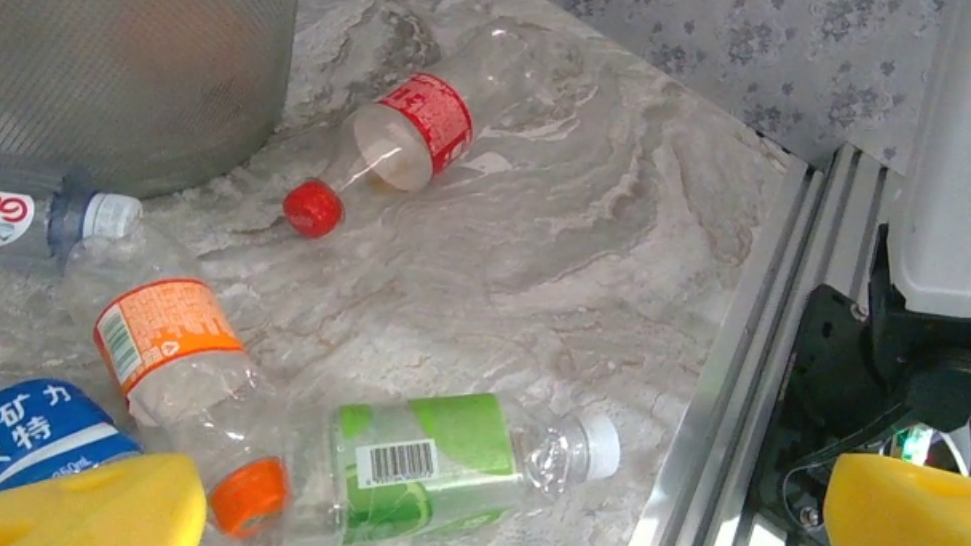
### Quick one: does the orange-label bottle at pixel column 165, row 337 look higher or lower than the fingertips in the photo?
Higher.

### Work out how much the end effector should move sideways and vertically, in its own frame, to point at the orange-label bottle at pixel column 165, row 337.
Left: 0.146 m; down: 0.073 m.

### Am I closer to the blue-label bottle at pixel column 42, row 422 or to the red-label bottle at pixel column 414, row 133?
The blue-label bottle.

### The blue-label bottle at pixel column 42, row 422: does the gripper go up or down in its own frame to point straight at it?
Down.

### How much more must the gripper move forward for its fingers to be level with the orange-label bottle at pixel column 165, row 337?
0.152 m.

